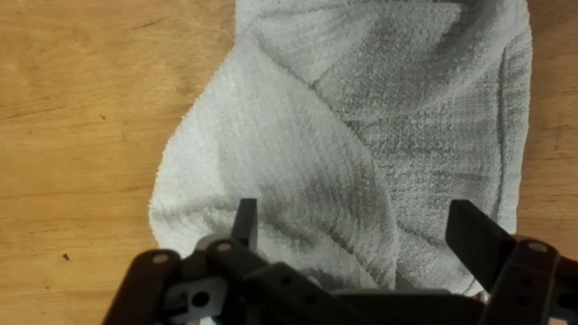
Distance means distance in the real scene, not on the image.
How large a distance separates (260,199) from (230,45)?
0.276 ft

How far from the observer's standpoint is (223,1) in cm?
18.4

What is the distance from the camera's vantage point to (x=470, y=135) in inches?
7.24

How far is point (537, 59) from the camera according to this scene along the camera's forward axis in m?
0.18

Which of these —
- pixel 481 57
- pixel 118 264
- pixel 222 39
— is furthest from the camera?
pixel 118 264

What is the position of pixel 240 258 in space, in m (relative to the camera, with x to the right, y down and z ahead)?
(-0.015, 0.029, 0.108)

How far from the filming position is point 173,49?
19.2 cm

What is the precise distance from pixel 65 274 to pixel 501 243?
0.25 m

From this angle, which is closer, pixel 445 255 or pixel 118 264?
pixel 445 255

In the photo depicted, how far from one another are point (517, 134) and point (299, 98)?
11.2 centimetres

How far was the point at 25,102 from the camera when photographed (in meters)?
0.21

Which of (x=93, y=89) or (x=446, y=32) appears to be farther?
(x=93, y=89)

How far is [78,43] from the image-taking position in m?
0.20

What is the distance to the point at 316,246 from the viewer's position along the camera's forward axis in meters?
0.19

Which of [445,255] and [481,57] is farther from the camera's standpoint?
[445,255]

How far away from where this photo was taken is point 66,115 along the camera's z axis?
0.21 metres

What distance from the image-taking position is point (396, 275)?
19.9cm

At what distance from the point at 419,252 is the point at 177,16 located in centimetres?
18.1

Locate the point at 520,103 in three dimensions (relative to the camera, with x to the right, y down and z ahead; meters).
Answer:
(0.116, -0.030, 0.178)

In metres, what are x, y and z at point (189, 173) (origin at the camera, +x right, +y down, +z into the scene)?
(-0.054, 0.006, 0.194)

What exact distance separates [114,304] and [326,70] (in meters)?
0.14

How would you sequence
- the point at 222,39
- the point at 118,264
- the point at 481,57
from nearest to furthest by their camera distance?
the point at 481,57, the point at 222,39, the point at 118,264

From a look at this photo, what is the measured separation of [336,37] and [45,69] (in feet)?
0.53
